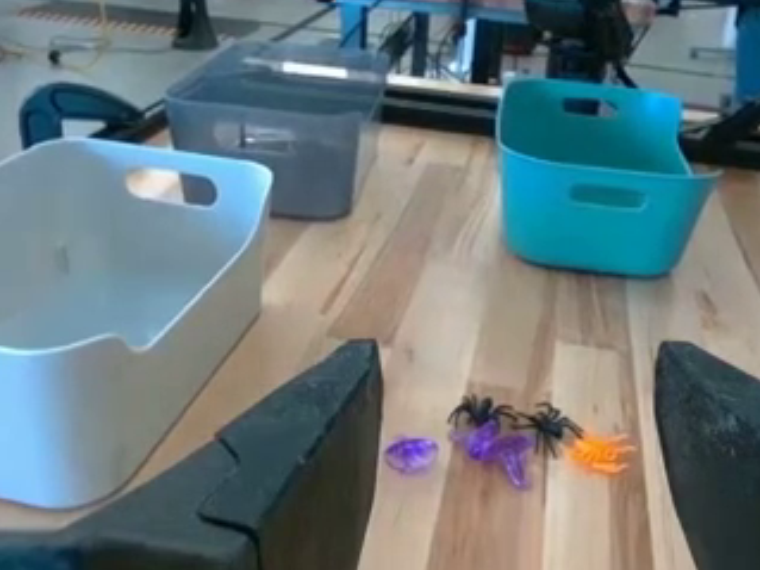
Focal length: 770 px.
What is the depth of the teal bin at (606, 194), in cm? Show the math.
Actual size ≈ 12.8 cm
Edges: (504, 166), (709, 192)
Size in the image = sqrt((709 - 504)^2 + (192 - 166)^2) = 207 px
Distance from the camera = focal length * actual size / size in the image = 770 * 12.8 / 207 = 47.6 cm
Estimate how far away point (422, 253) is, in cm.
52.3
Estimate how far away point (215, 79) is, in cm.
60.0
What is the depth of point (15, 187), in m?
0.406
